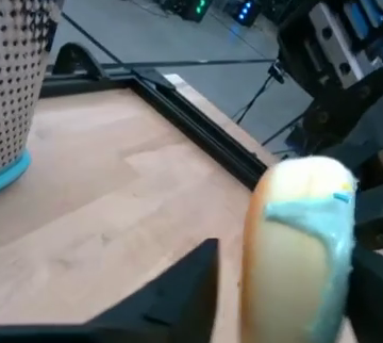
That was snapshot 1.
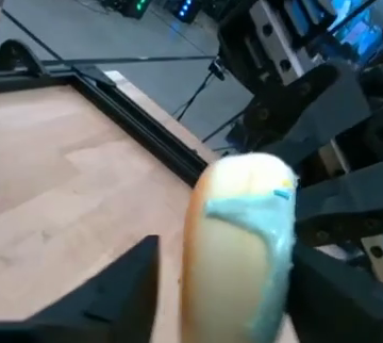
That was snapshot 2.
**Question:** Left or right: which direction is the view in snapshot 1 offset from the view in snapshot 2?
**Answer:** left

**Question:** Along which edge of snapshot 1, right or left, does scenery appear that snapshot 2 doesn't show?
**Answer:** left

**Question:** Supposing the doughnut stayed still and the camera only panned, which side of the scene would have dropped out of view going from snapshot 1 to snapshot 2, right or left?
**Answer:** left

